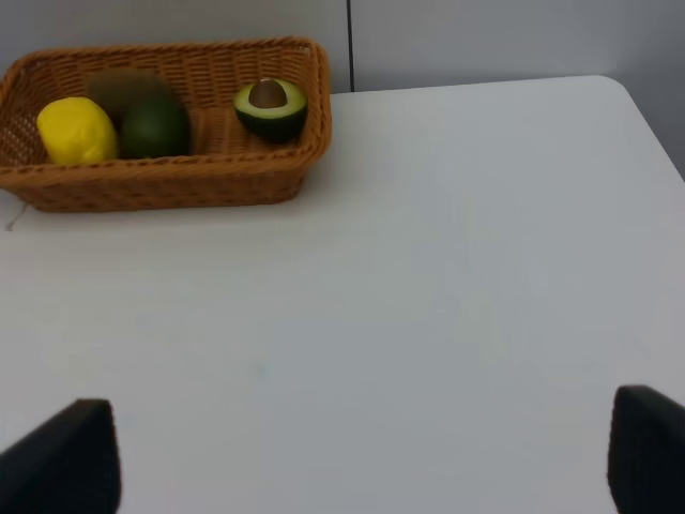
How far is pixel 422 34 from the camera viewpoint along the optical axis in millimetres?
668

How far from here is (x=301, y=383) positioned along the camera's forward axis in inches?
17.45

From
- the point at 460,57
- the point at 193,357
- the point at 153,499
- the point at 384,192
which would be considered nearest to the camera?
the point at 153,499

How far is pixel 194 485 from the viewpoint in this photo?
0.397 metres

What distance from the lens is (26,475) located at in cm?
9.1

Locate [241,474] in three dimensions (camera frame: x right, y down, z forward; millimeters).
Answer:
(-63, 132, 401)

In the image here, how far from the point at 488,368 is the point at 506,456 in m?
0.063

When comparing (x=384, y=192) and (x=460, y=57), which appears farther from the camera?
(x=460, y=57)

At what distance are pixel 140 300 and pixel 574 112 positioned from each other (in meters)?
0.445

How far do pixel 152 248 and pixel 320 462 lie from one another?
235 millimetres

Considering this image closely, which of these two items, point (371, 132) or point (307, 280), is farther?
point (371, 132)

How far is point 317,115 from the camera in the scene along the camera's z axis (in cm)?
55.6

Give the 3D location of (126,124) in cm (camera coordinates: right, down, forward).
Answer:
(-18.5, -11.3, 55.8)

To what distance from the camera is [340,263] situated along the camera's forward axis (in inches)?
20.40

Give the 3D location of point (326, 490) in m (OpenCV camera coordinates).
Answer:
(-0.011, 0.139, 0.392)

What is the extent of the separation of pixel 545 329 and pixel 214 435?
0.240 m

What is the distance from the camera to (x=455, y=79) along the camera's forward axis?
708mm

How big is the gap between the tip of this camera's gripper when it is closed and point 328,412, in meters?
0.316

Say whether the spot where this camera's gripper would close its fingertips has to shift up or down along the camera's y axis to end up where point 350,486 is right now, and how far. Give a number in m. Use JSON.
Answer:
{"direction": "down", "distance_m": 0.107}

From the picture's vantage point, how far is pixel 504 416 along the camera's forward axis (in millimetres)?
423

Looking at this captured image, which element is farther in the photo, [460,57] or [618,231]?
[460,57]

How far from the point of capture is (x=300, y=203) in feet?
1.862

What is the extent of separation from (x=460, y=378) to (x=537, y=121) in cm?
31.0

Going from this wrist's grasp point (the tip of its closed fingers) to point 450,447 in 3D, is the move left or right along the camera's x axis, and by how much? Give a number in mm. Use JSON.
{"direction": "right", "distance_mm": 63}

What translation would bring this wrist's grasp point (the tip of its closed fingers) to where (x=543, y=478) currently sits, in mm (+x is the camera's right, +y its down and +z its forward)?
(116, 102, 274)

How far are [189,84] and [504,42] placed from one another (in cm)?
32.4

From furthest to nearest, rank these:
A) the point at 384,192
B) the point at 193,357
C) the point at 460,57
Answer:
the point at 460,57 > the point at 384,192 > the point at 193,357
